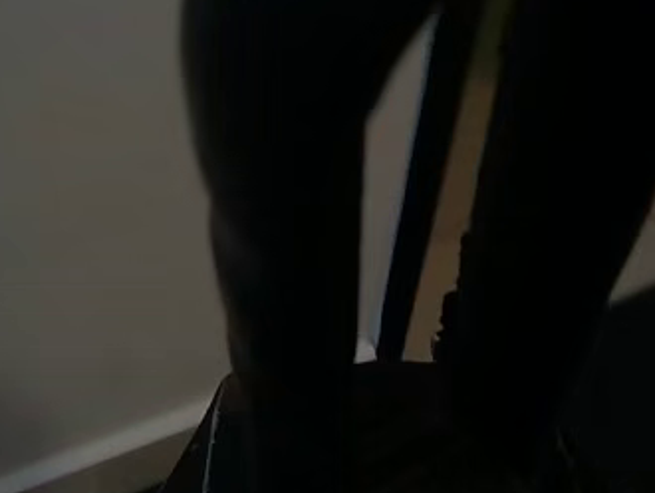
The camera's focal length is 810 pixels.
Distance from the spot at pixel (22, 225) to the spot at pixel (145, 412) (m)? ~0.253 m.
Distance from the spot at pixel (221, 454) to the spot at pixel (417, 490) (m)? ~0.019 m.
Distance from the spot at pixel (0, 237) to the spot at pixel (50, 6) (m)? ~0.148 m.
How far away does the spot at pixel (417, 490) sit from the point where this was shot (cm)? ~7.1 cm.
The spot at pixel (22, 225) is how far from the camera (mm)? ~459 mm.
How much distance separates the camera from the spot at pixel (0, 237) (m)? ~0.458 m.
